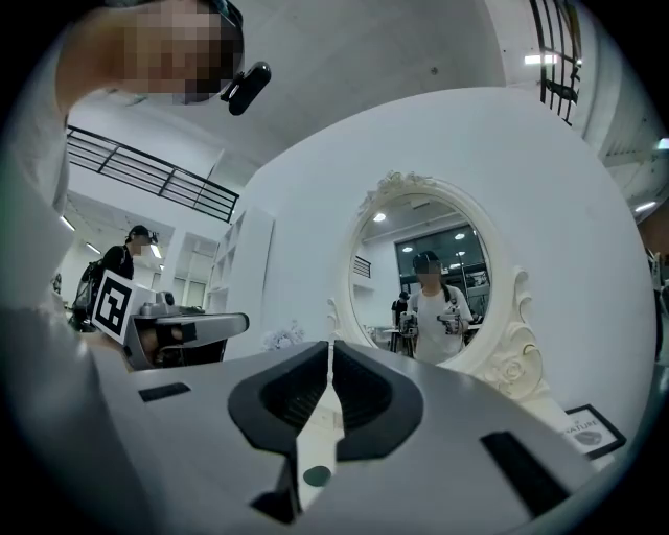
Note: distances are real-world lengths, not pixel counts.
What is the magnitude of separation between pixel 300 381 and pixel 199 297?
5.819 metres

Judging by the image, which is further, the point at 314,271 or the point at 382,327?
the point at 314,271

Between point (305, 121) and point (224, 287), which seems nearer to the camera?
point (224, 287)

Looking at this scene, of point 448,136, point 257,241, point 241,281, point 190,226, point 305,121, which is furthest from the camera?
point 305,121

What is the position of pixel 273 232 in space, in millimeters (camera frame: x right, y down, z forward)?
(-498, -253, 1182)

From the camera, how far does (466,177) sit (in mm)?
390

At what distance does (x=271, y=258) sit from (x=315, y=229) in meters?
0.470

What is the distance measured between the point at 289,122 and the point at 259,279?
4.470 m

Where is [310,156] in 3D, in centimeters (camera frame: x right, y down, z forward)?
(-21.5, -91.0, 116.5)

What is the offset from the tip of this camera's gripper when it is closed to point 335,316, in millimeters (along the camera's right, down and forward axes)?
(1, 139, 464)

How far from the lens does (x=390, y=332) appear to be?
0.488 m

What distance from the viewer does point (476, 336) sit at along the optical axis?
29.5 centimetres

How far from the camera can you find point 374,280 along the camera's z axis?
58.0cm

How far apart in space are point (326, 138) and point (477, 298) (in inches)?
56.82

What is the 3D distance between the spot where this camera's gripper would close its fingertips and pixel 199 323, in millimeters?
135

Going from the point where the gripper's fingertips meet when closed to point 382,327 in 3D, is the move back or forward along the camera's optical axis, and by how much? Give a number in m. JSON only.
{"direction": "forward", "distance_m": 0.405}

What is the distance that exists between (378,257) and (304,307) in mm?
405

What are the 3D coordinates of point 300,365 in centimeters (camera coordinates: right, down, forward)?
(-1.8, 4.9, 6.9)

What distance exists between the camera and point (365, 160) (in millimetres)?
713

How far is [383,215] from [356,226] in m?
0.113

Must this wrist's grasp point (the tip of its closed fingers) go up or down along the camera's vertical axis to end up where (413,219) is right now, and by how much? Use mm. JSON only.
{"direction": "up", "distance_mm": 214}

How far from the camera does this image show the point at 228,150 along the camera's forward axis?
11.032 feet

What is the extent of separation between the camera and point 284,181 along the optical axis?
4.434ft

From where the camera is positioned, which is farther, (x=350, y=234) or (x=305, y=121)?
(x=305, y=121)

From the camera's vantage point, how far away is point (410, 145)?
1.829ft

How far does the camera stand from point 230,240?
1196 mm

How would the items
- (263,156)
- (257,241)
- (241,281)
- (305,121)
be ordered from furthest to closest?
(263,156) > (305,121) > (257,241) > (241,281)
